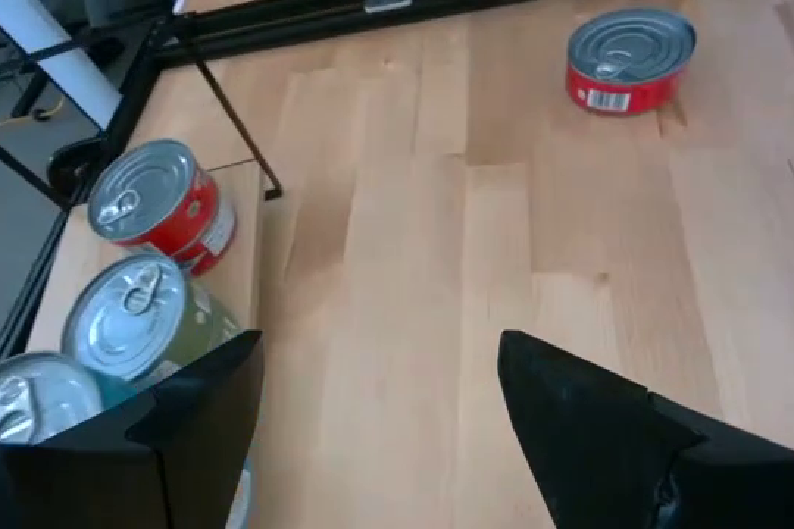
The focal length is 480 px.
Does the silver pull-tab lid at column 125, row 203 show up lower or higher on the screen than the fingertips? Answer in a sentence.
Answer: In the picture, the silver pull-tab lid at column 125, row 203 appears higher than the fingertips.
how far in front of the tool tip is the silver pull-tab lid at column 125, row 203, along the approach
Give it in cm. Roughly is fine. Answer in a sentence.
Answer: The forward distance from the fingertips along the gripper's axis to the silver pull-tab lid at column 125, row 203 is 23 cm.
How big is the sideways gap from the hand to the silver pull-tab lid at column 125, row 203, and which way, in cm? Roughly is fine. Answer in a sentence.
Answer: Taken left-right from the claw, the silver pull-tab lid at column 125, row 203 is located 16 cm to the left.
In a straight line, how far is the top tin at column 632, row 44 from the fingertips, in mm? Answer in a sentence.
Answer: The top tin at column 632, row 44 sits 378 mm from the gripper's fingertips.
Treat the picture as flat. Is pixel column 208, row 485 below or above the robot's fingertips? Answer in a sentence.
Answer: Pixel column 208, row 485 appears below the robot's fingertips in the picture.
